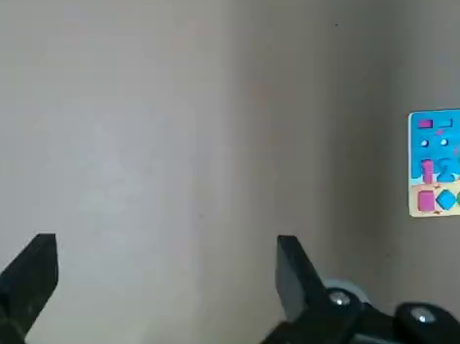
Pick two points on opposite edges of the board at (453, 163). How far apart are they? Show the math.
True size ≈ 17.8 cm
Opposite edges: (453, 109), (453, 215)
Size in the image = 215 - 109 = 106 px
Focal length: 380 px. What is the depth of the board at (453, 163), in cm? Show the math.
Distance = focal length · true size / size in the image = 380 · 17.8 / 106 = 63.8 cm
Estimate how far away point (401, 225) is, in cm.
63.2
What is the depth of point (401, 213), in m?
0.630
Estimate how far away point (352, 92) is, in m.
0.614
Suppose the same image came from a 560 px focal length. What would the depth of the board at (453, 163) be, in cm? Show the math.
Distance = focal length · true size / size in the image = 560 · 17.8 / 106 = 94.0 cm
